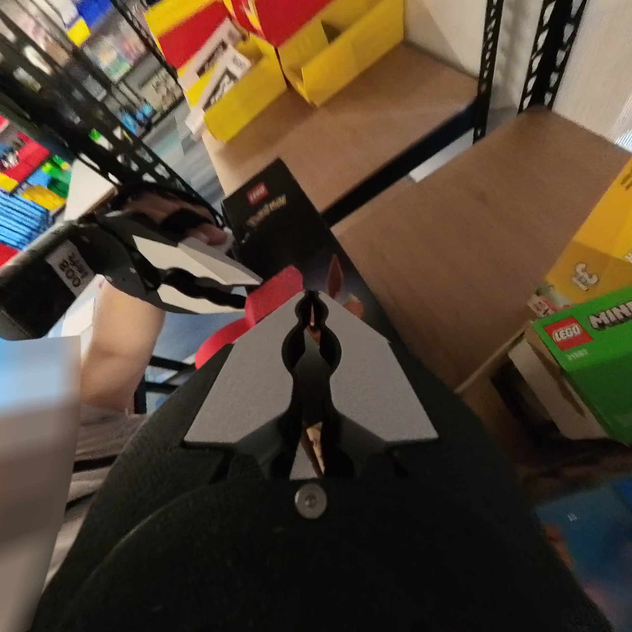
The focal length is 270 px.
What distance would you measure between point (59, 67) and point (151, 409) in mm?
2470

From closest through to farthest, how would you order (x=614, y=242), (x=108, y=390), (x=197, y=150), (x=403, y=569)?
1. (x=403, y=569)
2. (x=614, y=242)
3. (x=108, y=390)
4. (x=197, y=150)

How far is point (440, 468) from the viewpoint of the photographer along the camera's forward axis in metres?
0.059

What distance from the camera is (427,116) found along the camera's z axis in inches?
22.23

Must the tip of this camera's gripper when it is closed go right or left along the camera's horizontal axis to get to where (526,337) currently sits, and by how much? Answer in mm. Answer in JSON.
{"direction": "right", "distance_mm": 172}

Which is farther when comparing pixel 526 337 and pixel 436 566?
pixel 526 337

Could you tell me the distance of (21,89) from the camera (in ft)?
0.810

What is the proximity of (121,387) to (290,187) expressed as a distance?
400 millimetres

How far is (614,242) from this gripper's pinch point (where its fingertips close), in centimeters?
23.7

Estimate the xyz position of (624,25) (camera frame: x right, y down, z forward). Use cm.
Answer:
(37.6, -35.3, 32.3)

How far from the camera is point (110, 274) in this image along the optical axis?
240 mm

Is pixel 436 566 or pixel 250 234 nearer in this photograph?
pixel 436 566

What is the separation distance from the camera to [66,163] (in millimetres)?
4267

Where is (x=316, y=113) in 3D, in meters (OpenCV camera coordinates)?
(0.000, -0.560, 0.731)

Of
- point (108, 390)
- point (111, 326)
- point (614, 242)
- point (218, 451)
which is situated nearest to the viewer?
point (218, 451)

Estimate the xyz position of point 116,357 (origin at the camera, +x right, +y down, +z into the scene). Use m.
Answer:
(-0.291, 0.060, 0.387)

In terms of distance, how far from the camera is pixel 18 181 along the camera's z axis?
424.1 centimetres

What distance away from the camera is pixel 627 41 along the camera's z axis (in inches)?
12.96

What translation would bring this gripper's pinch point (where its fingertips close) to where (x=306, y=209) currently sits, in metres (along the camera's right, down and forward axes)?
(-0.006, -0.073, 0.061)

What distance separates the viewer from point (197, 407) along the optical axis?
73mm

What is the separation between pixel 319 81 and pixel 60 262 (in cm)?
76.7

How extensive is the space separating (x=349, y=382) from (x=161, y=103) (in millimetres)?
5929

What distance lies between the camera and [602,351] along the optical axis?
0.181 m

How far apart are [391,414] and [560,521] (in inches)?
6.18

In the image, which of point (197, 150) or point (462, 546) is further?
point (197, 150)

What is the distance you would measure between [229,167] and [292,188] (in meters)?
0.726

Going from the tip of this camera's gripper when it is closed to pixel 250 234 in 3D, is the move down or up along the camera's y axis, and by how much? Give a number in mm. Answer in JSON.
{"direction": "up", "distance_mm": 57}
